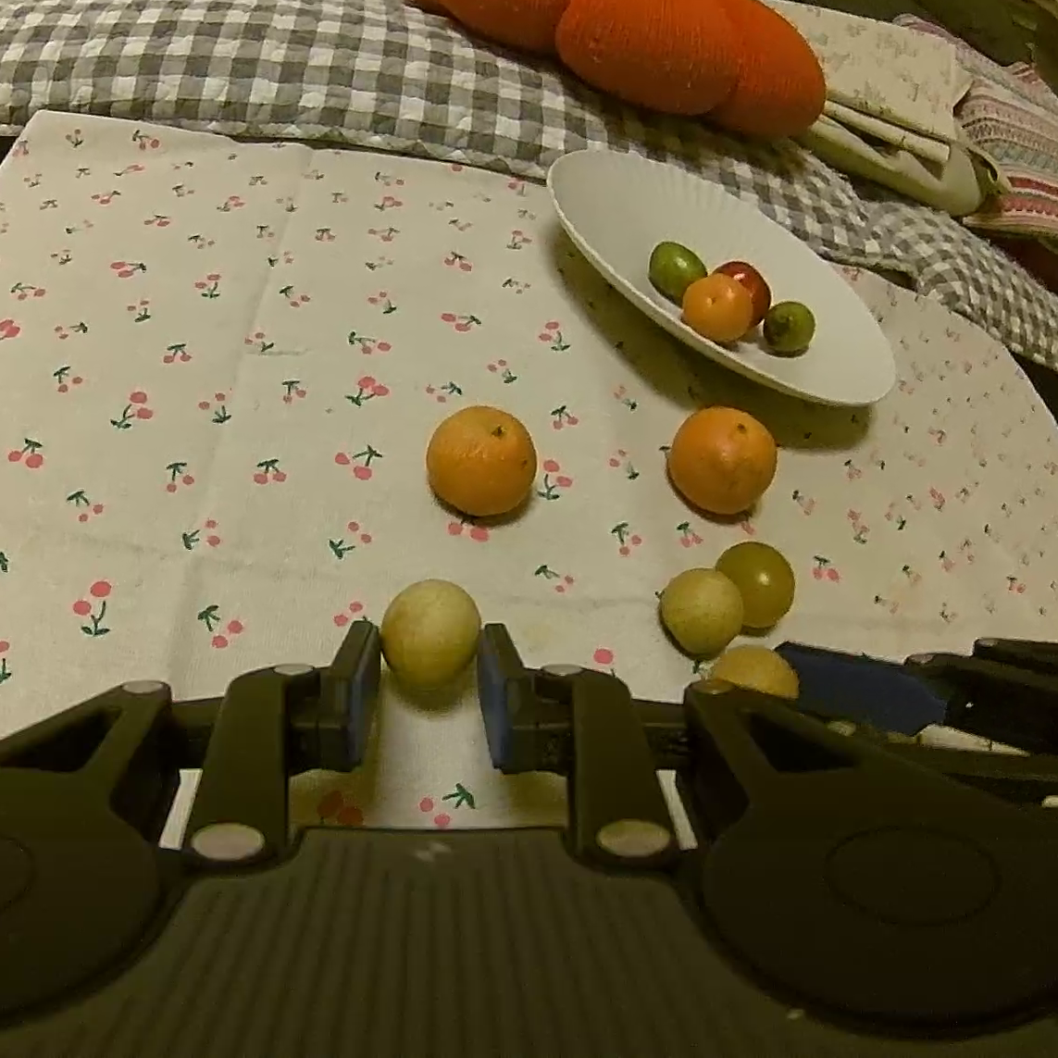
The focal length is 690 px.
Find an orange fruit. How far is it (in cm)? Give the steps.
Position in the image: (482, 454)
Edges: (481, 405), (481, 516)
Span in the image = 516 - 405 = 111 px
Actual span ≈ 3.5 cm
Distance = focal length * actual span / span in the image = 690 * 3.5 / 111 = 21.8 cm
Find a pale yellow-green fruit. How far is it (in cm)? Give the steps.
Position in the image: (430, 625)
Edges: (390, 669), (471, 597)
Span in the image = sqrt((471 - 390)^2 + (669 - 597)^2) = 108 px
Actual span ≈ 2.5 cm
Distance = focal length * actual span / span in the image = 690 * 2.5 / 108 = 16.0 cm
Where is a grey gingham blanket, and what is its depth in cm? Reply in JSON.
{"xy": [292, 44], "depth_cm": 36.5}
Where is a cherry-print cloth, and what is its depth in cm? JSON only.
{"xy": [127, 433], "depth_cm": 21.6}
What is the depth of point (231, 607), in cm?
18.5
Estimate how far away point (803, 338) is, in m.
0.311
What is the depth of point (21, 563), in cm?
17.6
